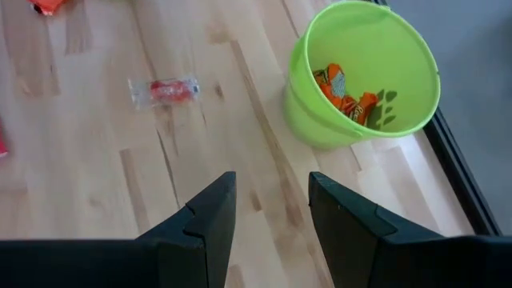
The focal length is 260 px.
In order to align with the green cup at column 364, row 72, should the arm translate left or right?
Right.
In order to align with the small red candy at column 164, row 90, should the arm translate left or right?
Left.
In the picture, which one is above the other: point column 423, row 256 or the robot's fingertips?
The robot's fingertips.
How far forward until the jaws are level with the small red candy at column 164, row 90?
0.218 meters.
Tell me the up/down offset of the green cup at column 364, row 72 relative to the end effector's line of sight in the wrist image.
Up 0.024 meters.
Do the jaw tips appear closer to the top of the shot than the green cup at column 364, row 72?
No.
